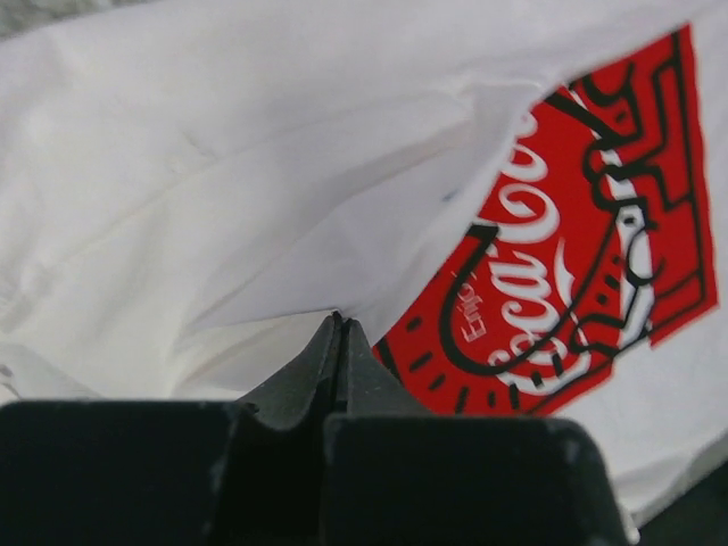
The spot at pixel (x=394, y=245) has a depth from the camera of 8.4 inches.
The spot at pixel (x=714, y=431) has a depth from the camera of 13.9 inches.
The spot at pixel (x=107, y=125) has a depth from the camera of 6.5 inches.
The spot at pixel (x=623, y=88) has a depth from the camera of 9.8 inches.
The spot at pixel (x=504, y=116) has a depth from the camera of 8.7 inches.
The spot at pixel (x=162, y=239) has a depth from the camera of 7.1 inches.
